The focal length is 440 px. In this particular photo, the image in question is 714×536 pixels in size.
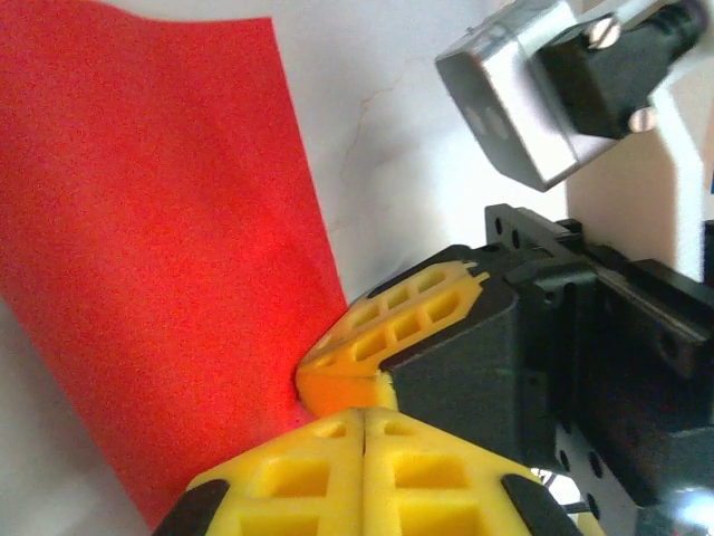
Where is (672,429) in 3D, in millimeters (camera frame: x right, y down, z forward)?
(65, 33, 89)

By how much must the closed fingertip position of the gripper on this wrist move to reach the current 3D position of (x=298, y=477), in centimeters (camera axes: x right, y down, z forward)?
(-1.1, 0.0, -2.1)

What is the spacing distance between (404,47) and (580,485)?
6.51 inches

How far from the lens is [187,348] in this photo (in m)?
0.11

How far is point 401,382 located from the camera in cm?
11.2

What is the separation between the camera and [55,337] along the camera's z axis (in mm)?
83

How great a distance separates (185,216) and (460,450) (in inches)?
3.09

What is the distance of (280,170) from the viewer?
0.418 ft

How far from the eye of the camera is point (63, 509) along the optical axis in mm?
88

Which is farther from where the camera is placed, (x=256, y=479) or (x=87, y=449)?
(x=87, y=449)

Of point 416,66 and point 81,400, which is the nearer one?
point 81,400

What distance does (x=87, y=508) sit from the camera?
0.300 ft

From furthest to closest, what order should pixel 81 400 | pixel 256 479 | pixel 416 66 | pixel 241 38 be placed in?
pixel 416 66 → pixel 241 38 → pixel 81 400 → pixel 256 479

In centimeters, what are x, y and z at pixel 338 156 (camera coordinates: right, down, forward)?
(-0.6, -3.7, 14.9)

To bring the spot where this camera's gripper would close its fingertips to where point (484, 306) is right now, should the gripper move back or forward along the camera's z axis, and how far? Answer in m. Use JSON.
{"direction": "forward", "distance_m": 0.019}

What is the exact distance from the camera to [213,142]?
0.356 feet

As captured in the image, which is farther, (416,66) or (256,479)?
(416,66)

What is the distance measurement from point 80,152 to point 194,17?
0.04m

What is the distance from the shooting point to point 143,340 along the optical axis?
0.10 meters

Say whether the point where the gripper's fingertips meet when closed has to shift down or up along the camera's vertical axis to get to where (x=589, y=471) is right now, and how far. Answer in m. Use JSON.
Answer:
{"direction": "down", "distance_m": 0.020}

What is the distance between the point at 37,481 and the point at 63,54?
0.266 ft

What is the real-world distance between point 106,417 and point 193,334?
0.083 ft

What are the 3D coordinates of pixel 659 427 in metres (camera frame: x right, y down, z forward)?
(0.063, 0.033, 0.090)

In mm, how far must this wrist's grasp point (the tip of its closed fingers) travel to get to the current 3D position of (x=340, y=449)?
22

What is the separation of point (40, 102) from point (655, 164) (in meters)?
0.13

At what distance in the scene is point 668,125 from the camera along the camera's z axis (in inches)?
3.72

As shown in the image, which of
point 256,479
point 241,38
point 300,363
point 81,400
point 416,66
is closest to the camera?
point 256,479
